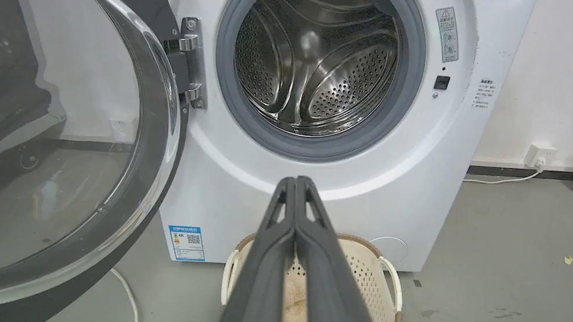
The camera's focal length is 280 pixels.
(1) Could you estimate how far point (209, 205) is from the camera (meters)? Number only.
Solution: 0.586
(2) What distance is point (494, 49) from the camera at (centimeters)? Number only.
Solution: 41.4
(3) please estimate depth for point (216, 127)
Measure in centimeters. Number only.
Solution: 52.3
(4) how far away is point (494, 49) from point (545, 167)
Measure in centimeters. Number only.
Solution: 99.9
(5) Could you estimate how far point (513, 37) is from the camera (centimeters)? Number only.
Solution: 40.3
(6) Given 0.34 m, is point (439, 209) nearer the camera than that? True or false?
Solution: false
